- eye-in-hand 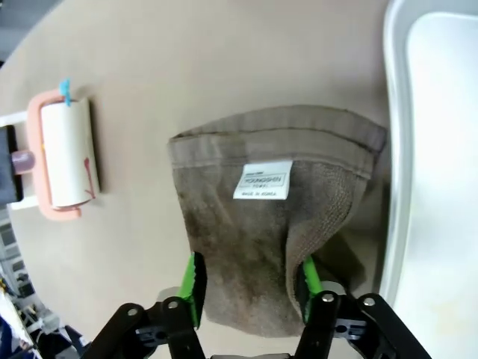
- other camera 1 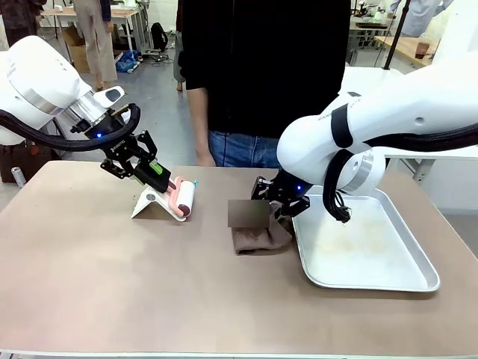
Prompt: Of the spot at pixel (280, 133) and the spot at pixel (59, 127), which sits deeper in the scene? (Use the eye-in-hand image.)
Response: The spot at pixel (59, 127).

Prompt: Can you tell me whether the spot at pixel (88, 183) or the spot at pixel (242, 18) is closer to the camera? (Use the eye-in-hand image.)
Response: The spot at pixel (242, 18).

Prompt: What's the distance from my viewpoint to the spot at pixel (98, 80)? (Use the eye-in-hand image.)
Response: Approx. 249 mm.

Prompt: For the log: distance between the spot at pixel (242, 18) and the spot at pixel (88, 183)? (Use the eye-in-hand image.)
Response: Approx. 215 mm.

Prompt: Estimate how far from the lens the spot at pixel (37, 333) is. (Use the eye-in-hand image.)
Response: Approx. 1459 mm.

